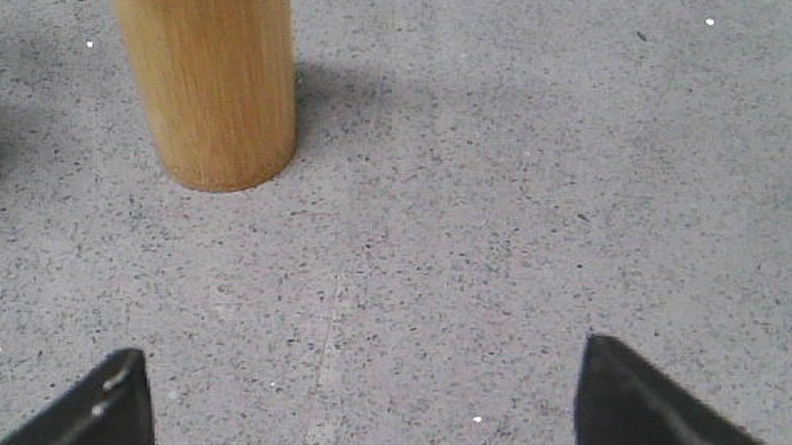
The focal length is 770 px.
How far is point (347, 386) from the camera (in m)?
0.342
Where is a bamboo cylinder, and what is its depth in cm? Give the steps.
Location: (205, 28)
Edge pixels: (131, 65), (290, 18)
Size in pixels = √((290 - 131)² + (65 - 18)²) = 166 px
Actual size ≈ 7.8 cm
Depth = focal length · actual size / size in pixels = 770 · 7.8 / 166 = 36.2 cm
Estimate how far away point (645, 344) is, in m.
0.360
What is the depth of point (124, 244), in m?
0.392
